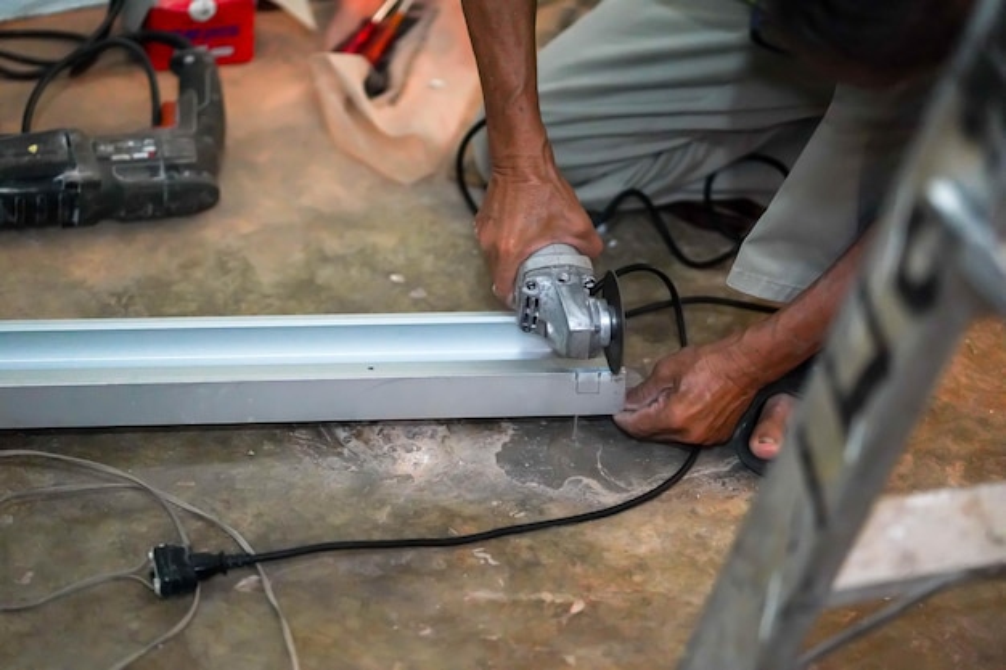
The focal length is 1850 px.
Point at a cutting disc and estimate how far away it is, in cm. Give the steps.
Location: (616, 320)
Opposite edges: (609, 270), (617, 373)
Span in pixels = sqrt((617 - 609)**2 + (373 - 270)**2) = 103 px
True span ~ 9.4 cm
Depth = focal length * true span / span in pixels = 1850 * 9.4 / 103 = 168.8 cm
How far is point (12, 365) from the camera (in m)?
1.703
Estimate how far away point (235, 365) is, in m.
1.726
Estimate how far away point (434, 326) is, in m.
1.744
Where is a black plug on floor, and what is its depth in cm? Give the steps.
Location: (182, 569)
Opposite edges: (151, 572), (225, 563)
Span in pixels = sqrt((225 - 151)**2 + (572 - 563)**2) = 75 px
True span ~ 6.4 cm
Depth = focal length * true span / span in pixels = 1850 * 6.4 / 75 = 157.9 cm
